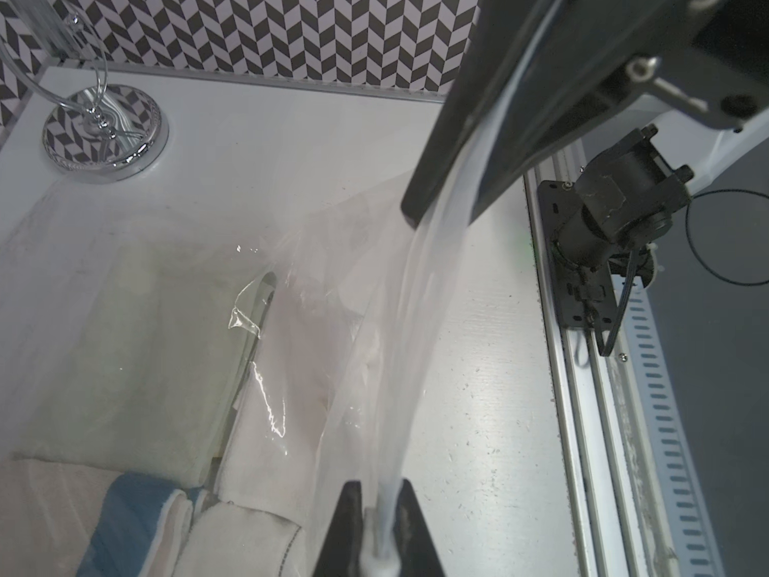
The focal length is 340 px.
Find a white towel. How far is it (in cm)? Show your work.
Location: (243, 542)
Edge pixels: (188, 539), (304, 539)
Apparent size = 304 − 188 = 116 px
Actual size ≈ 9.9 cm
Distance from the camera = focal length × actual size ÷ apparent size = 340 × 9.9 ÷ 116 = 29.0 cm
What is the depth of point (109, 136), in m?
0.45
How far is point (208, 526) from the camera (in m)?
0.29
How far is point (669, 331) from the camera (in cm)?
38.2
